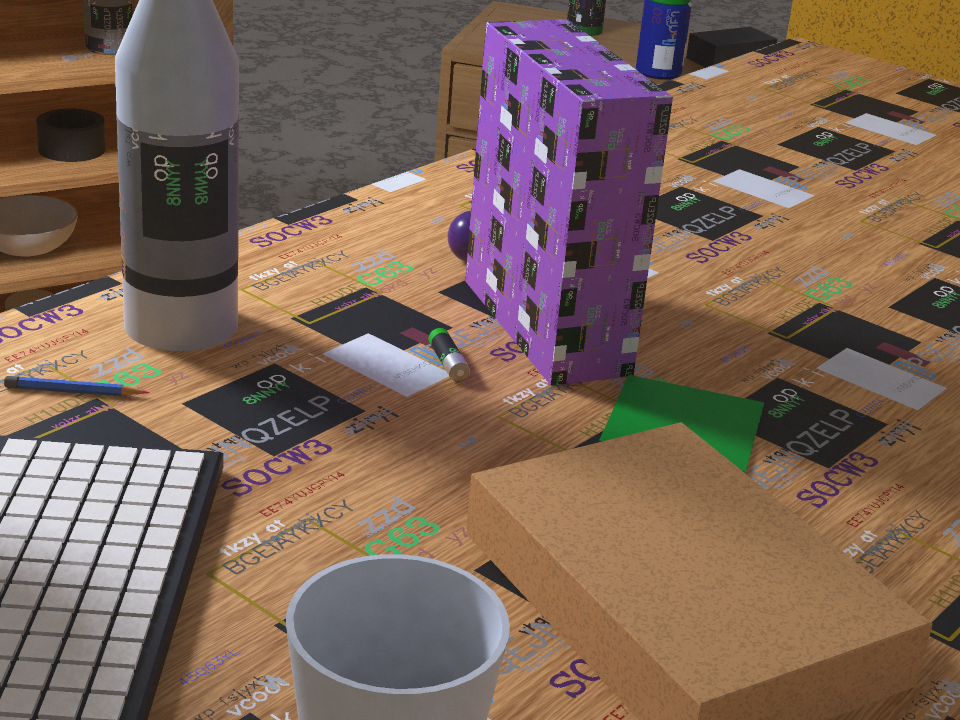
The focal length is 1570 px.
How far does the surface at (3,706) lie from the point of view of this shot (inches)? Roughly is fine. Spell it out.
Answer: Twenty-eight inches.
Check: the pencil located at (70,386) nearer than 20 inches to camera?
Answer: No.
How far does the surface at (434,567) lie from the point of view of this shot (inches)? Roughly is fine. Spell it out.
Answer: Twenty-six inches.
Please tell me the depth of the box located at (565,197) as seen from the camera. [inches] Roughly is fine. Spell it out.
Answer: Thirty-eight inches.
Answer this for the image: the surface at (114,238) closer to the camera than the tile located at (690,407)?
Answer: No.
